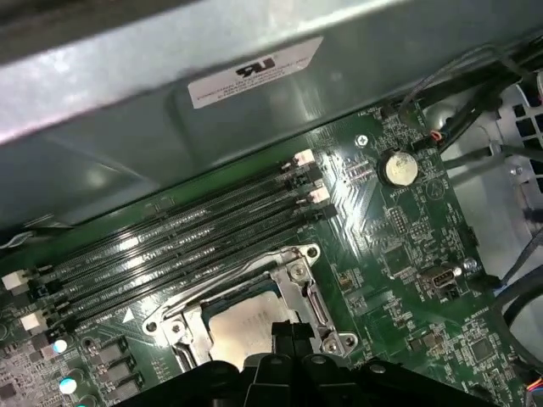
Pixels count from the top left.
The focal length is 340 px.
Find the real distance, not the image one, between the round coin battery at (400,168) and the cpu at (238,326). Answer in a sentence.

The round coin battery at (400,168) and the cpu at (238,326) sit about 12.7 centimeters from each other.

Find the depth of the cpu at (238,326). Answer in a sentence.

The z-distance from the camera to the cpu at (238,326) is 17.7 centimeters.

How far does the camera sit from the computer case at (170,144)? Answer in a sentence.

The camera is separated from the computer case at (170,144) by 10.4 centimeters.

